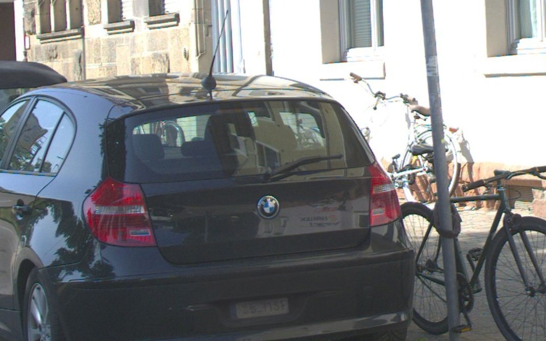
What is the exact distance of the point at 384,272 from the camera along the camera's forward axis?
25.2 ft

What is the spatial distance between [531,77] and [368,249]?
21.7 ft

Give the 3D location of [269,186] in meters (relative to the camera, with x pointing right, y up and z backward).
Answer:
(-0.02, -0.07, -7.52)

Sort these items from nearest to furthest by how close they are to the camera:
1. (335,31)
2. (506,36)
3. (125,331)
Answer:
(125,331) → (506,36) → (335,31)

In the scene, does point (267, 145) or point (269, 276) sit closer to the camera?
point (269, 276)

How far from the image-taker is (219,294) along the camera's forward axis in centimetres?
740

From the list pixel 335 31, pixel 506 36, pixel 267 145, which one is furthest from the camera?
pixel 335 31

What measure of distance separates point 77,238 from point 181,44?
14455 mm

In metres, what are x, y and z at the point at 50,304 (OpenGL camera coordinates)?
(-0.99, -0.59, -7.97)

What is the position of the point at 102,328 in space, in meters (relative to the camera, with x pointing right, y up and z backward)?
(-0.71, -0.65, -7.50)

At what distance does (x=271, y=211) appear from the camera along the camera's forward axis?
7.30 m

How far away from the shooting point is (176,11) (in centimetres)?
2238

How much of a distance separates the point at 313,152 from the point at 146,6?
16.1 metres

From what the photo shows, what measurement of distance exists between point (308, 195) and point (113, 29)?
1738cm

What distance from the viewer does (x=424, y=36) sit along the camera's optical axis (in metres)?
15.6

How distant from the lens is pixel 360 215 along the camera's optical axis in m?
7.85

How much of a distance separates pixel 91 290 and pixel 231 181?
74cm

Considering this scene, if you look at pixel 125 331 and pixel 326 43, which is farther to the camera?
pixel 326 43

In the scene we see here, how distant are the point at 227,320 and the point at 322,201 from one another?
0.69 m

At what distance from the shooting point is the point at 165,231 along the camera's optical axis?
7.45 metres

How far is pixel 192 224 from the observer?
293 inches

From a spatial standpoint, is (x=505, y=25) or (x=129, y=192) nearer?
(x=129, y=192)

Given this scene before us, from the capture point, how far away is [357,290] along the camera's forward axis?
7.61m
